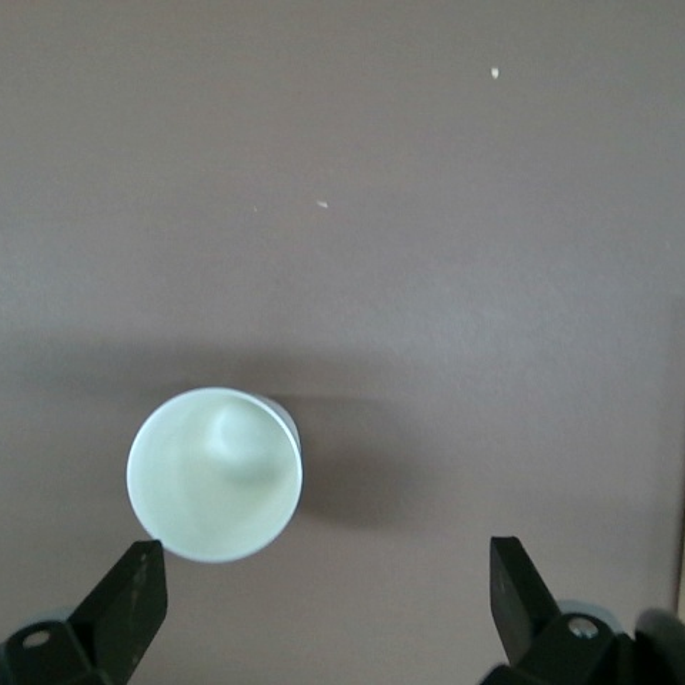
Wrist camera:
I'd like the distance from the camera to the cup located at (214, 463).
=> 12.6 inches
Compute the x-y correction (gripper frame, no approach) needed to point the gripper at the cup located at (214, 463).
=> left 2.9 inches; down 1.1 inches
